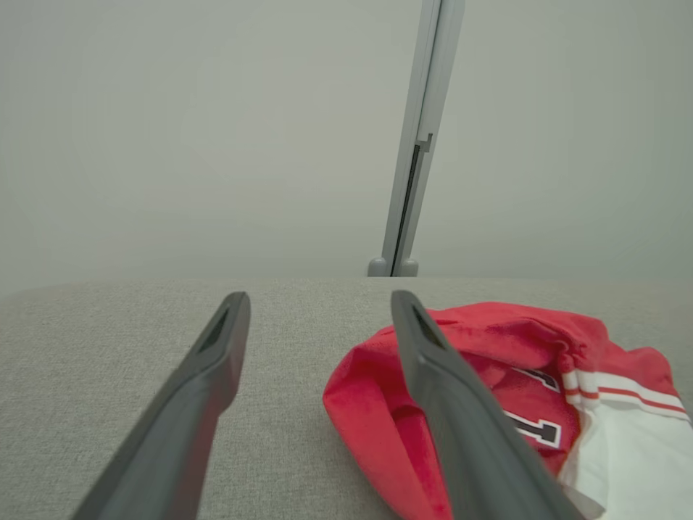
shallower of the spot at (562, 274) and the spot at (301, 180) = spot at (301, 180)
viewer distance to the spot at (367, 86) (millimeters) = 638
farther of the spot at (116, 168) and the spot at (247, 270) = spot at (247, 270)
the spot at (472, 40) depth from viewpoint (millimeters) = 624
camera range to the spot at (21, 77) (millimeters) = 546
